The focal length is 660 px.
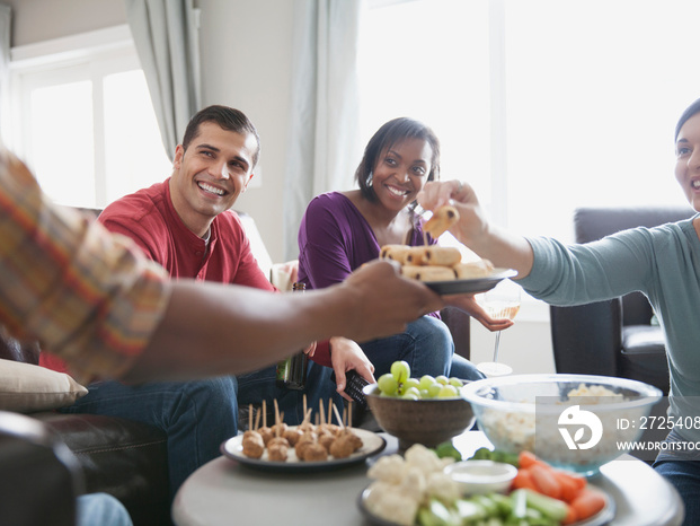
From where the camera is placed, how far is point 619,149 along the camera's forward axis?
3.50 metres

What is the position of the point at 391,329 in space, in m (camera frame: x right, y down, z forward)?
(0.06, 0.10, 0.98)

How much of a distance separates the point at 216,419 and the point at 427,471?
0.95m

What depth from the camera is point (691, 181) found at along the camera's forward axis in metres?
1.58

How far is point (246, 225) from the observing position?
9.51 feet

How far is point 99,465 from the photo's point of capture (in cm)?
163

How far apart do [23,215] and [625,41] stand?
11.4 feet

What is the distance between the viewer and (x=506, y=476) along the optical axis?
0.92 metres

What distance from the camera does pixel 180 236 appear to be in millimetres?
2051

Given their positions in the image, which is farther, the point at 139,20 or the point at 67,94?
the point at 67,94

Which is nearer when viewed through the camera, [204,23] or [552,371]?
[552,371]

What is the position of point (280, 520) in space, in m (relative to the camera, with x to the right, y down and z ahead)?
(-0.10, 0.36, 0.92)

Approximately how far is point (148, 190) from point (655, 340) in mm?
1945

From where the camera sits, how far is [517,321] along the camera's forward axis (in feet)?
12.0

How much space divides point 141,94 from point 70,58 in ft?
2.58

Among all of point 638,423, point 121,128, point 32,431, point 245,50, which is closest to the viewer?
point 32,431

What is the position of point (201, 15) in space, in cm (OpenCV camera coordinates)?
(-103, -172, 463)

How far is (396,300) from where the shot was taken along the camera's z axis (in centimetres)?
98

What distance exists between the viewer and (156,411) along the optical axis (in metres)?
1.75

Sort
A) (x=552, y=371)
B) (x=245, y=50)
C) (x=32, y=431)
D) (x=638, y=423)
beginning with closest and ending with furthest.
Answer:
(x=32, y=431), (x=638, y=423), (x=552, y=371), (x=245, y=50)

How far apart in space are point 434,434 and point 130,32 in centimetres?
463

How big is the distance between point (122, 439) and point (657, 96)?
3060mm

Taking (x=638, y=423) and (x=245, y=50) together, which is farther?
(x=245, y=50)
